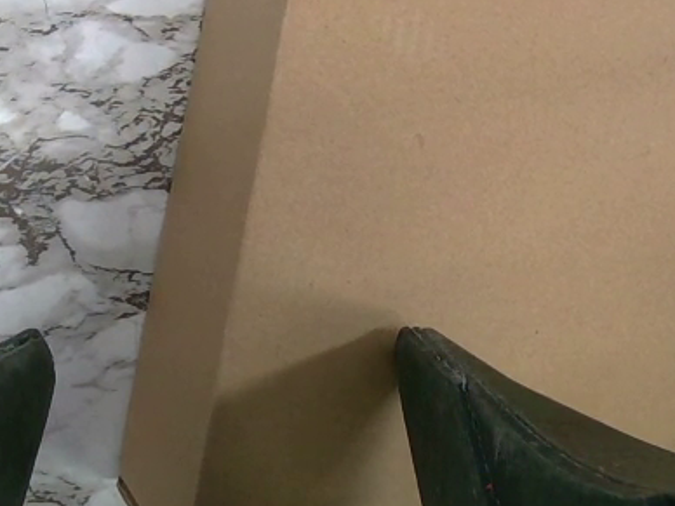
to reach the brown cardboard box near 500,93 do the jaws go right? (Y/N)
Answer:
Y
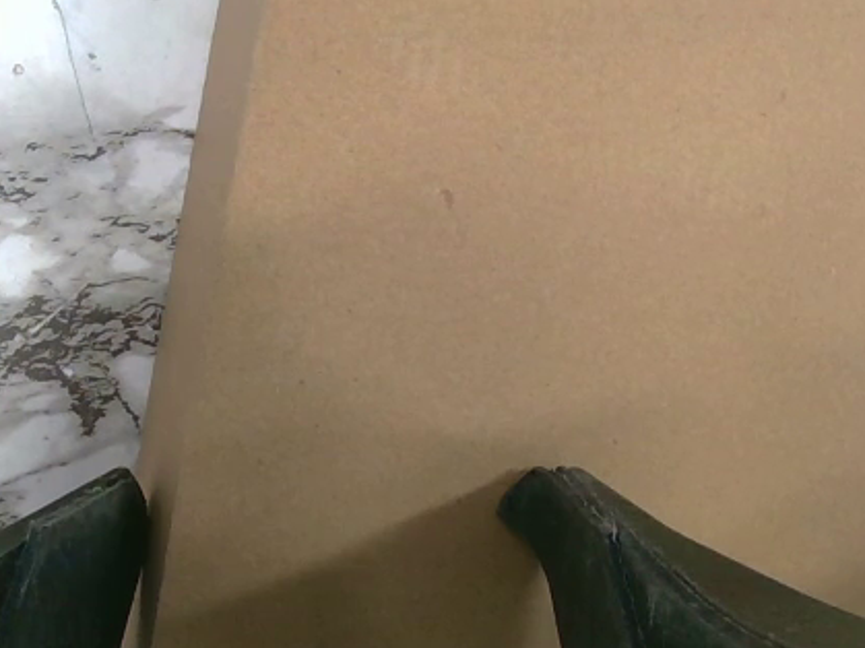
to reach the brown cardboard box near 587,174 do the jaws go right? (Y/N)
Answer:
Y
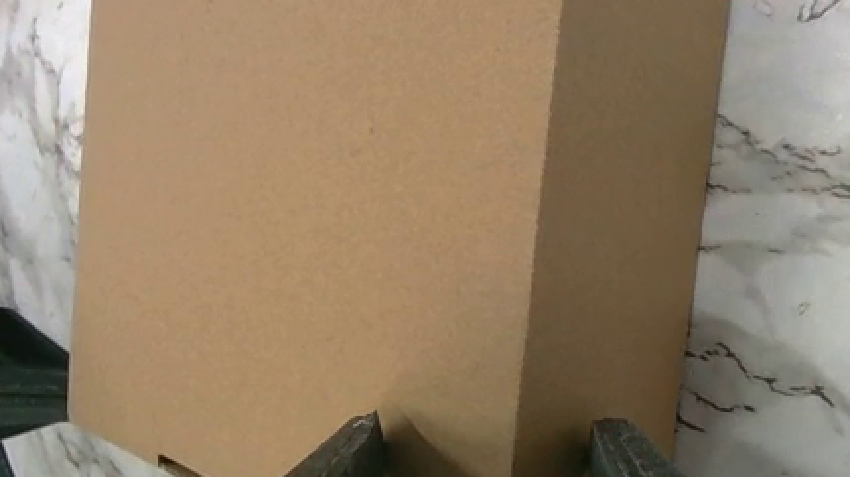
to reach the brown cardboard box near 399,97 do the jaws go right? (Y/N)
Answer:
N
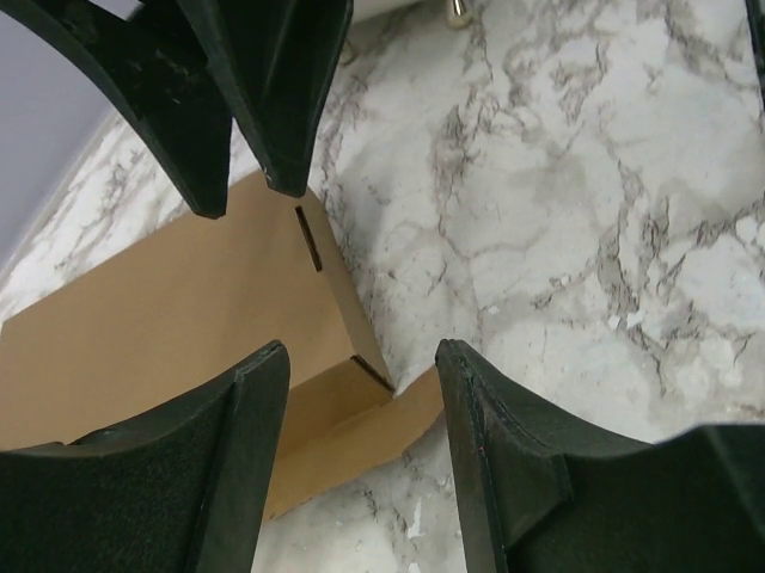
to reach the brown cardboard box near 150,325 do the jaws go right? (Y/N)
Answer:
N
